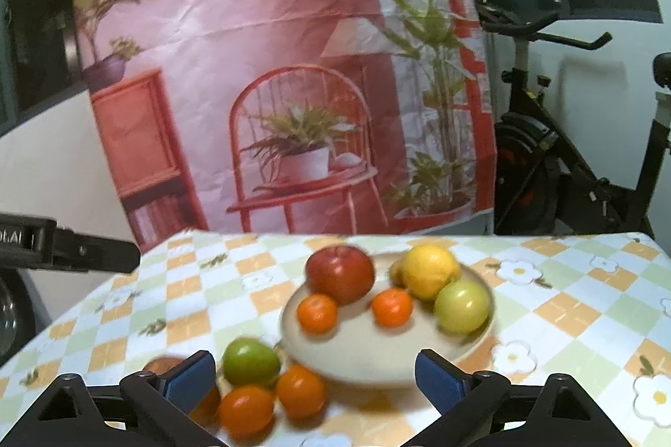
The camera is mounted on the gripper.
> If the red apple at <340, 272> and the green apple at <463, 301> were accidentally swapped, on which side of the green apple at <463, 301> would the red apple at <340, 272> then be, left or right?
right
> To widen the gap between the green apple at <463, 301> and the red apple at <340, 272> by nudging only the red apple at <340, 272>, which side of the red apple at <340, 272> do you touch, right or left, in the camera's view?
right
